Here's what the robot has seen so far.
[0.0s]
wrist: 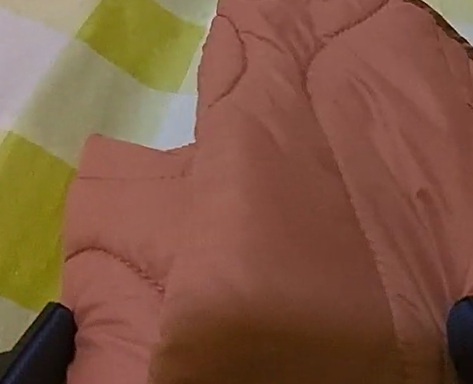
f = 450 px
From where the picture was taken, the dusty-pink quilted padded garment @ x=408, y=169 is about 11.4 cm away.
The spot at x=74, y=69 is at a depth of 18.1 cm.
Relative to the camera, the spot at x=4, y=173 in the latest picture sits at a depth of 14.7 cm.
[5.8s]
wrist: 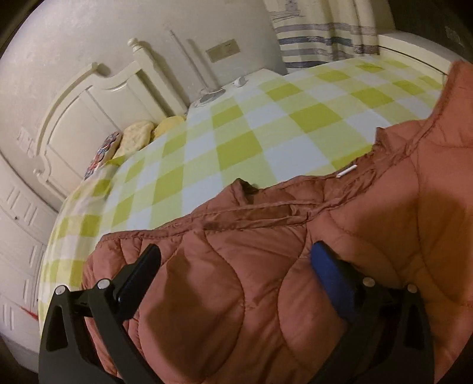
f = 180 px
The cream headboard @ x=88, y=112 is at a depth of 81.6 cm.
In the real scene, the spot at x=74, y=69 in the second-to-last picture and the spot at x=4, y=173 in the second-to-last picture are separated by 5.9 cm, point to point.
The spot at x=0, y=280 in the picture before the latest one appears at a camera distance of 13.2 cm.
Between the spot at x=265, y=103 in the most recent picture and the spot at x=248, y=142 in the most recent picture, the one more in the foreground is the spot at x=248, y=142 in the most recent picture.
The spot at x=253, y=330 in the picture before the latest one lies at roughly 8.7 cm from the camera.
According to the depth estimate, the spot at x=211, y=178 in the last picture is 22.5 cm from the camera.
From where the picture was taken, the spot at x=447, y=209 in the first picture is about 11.2 cm away.
